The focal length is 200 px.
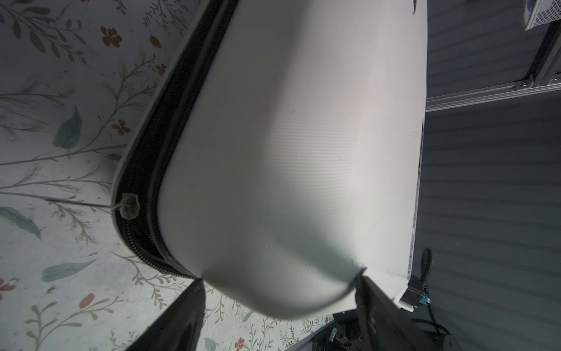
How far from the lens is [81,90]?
173 mm

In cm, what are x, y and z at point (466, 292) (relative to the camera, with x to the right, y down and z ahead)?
(57.4, 33.7, 60.6)

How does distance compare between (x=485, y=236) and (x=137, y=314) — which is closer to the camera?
(x=137, y=314)

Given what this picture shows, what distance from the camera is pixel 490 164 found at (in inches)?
25.00

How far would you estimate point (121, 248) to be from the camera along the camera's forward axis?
19.4 cm

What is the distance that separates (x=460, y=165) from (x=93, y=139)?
0.940 metres

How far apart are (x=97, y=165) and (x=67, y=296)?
0.106m

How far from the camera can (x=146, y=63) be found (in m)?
0.210

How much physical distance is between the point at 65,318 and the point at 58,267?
0.042 m

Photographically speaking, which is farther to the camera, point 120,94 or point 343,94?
point 120,94

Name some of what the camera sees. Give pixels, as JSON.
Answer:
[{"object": "zipper slider", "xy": [128, 207]}]

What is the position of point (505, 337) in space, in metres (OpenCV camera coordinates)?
(0.619, 0.415, 0.540)

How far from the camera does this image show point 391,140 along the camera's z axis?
10.2 cm

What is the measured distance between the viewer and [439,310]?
25.01 inches

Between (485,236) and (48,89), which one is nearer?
(48,89)

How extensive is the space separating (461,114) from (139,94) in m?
0.959

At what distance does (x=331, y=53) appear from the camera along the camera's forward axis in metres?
0.068

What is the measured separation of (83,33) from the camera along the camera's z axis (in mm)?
173
